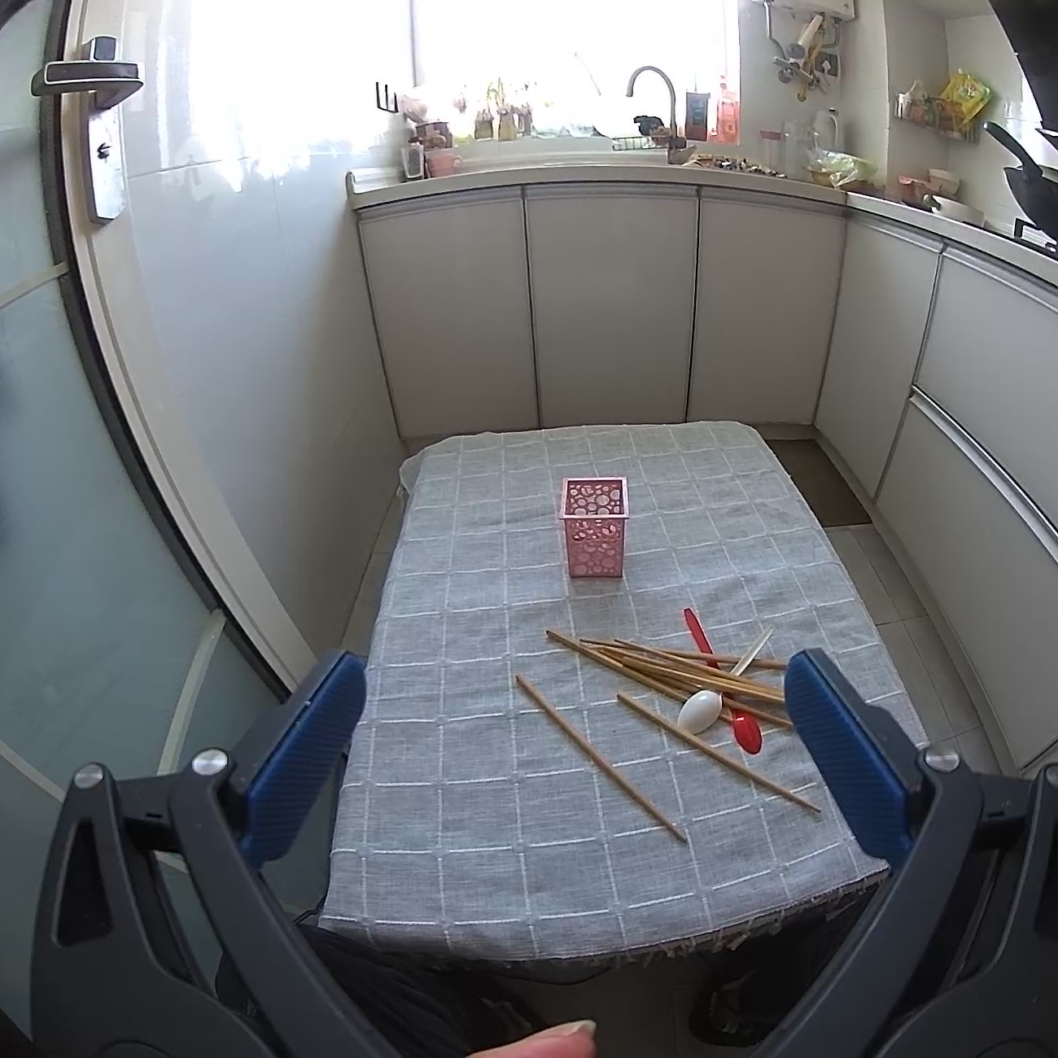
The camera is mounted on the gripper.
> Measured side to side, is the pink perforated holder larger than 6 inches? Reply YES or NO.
NO
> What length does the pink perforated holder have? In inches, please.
4.6 inches
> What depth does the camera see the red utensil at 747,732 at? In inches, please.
17.1 inches
